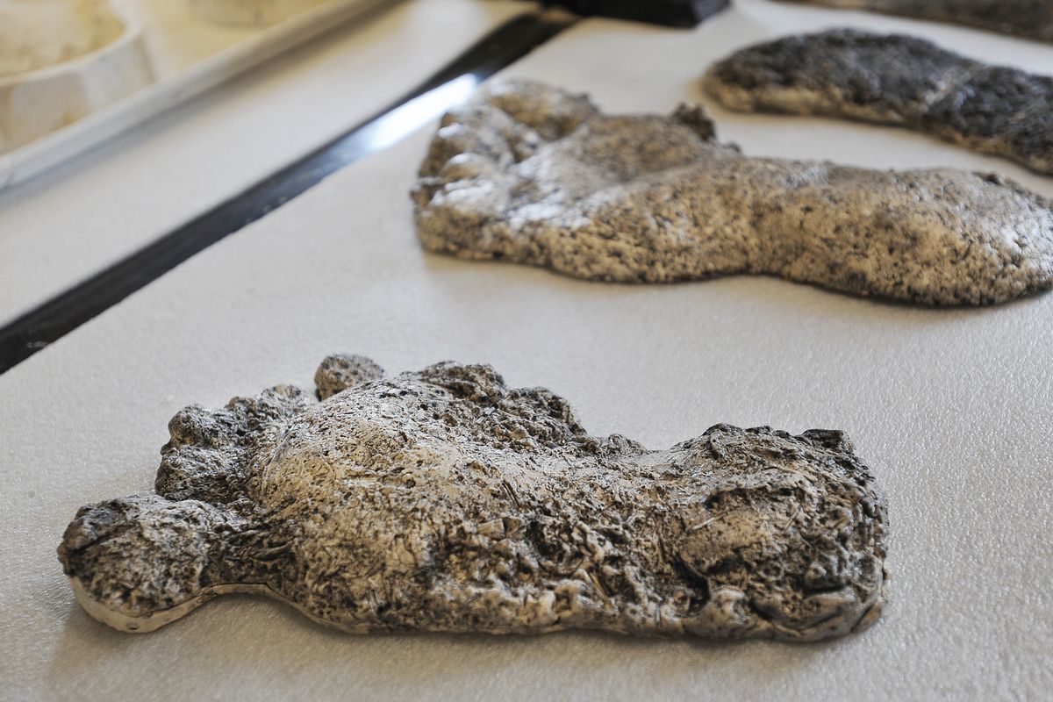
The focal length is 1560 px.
> How far into the scene is the plaster footprint cast located at <483, 521>, counting from the camera? (in cm)
About 48.7 cm
> Given the spot at pixel <116, 354> and the spot at pixel <327, 507>, return the one closer to the camera.
The spot at pixel <327, 507>
> Tell me the distance from the viewpoint to the spot at pixel <926, 464>. (in cm)
About 53.7 cm
> How far away does the spot at pixel <432, 381> sit from the point where this was shot? (in cm)
About 54.3 cm
